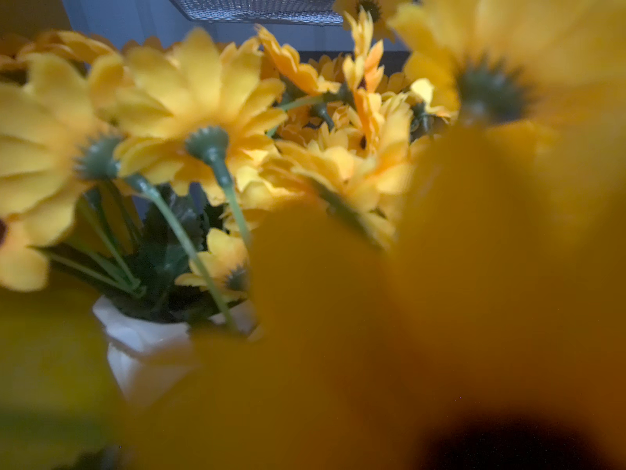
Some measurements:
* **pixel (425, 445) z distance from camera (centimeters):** 6
